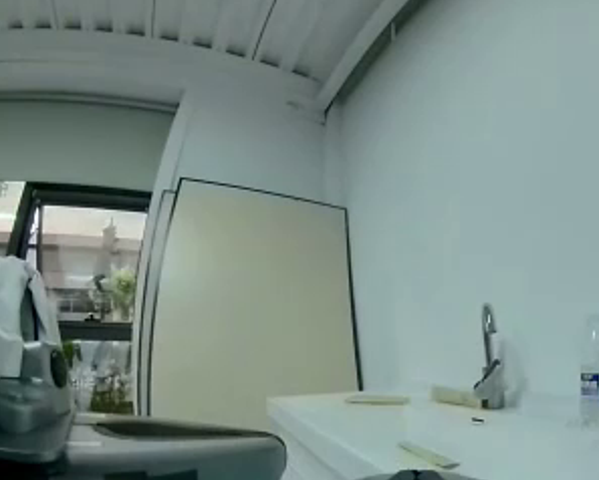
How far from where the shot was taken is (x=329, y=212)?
1894mm

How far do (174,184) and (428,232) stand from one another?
158.0cm

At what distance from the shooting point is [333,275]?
167.7 centimetres

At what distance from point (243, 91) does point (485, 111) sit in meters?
2.039

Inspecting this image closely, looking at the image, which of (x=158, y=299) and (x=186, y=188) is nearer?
(x=158, y=299)

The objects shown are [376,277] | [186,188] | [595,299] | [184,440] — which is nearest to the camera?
[184,440]

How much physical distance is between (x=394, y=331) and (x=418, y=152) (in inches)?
29.94

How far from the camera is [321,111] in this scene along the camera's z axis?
8.638 ft

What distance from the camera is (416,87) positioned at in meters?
1.374

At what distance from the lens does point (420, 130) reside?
1258 millimetres

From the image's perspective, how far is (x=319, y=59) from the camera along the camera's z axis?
2.423 metres

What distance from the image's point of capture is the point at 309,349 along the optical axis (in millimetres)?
1434

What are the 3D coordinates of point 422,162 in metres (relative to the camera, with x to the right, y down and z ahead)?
(0.467, -0.332, 1.191)

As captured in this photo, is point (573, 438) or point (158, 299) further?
point (158, 299)

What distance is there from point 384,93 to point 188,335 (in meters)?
1.585

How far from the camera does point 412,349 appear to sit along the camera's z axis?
101.6cm

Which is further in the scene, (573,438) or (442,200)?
(442,200)

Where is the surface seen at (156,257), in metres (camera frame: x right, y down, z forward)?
(-0.777, 0.065, 1.757)

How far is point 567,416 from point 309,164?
85.96 inches

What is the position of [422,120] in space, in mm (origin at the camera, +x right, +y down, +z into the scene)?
(483, -540, 1264)

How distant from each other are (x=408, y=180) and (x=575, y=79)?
0.759 m

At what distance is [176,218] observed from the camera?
1656 mm

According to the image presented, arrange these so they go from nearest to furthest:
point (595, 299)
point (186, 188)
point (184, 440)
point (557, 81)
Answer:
1. point (184, 440)
2. point (595, 299)
3. point (557, 81)
4. point (186, 188)
